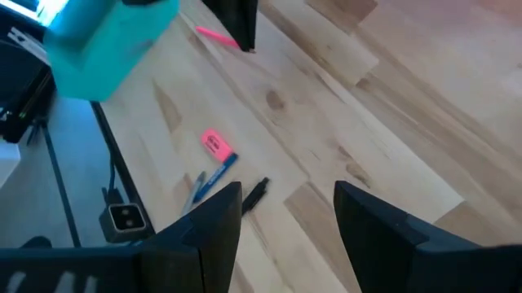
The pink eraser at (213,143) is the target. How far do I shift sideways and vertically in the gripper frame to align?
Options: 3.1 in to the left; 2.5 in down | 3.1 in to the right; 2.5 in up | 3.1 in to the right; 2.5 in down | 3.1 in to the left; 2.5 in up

3.1 in to the left; 2.5 in down

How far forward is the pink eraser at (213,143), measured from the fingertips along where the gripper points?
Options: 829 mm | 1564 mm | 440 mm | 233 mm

233 mm

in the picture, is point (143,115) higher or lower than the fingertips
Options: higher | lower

higher

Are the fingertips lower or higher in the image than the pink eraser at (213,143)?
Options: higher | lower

lower

